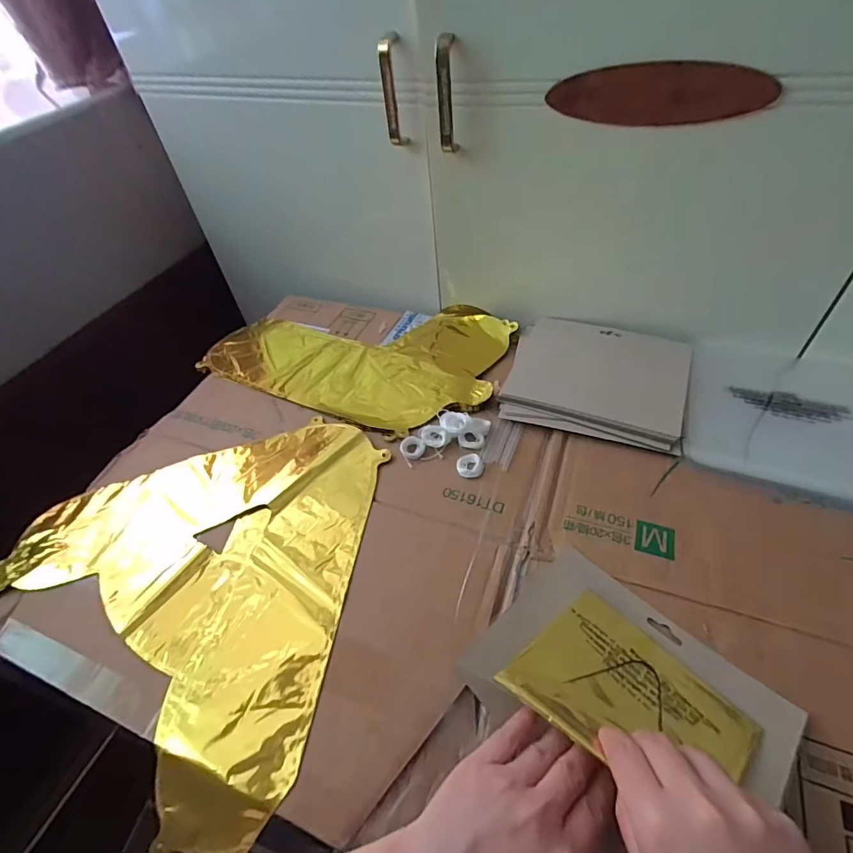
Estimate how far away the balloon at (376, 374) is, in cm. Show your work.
Endpoints: (196, 366), (509, 346)
Actual size ≈ 43.8 cm
Size in pixels = √((509 - 196)² + (366 - 346)²) = 314 px
Focal length ≈ 470 px
Distance = focal length × actual size / size in pixels = 470 × 43.8 / 314 = 65.6 cm
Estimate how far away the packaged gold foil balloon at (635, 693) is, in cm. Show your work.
Endpoints: (506, 611), (781, 803)
Actual size ≈ 23.6 cm
Size in pixels = √((781 - 506)² + (803 - 611)²) = 335 px
Distance = focal length × actual size / size in pixels = 470 × 23.6 / 335 = 33.1 cm
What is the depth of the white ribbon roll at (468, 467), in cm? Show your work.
Endpoints: (455, 466), (484, 466)
Actual size ≈ 3.0 cm
Size in pixels = 484 - 455 = 29 px
Distance = focal length × actual size / size in pixels = 470 × 3.0 / 29 = 48.6 cm
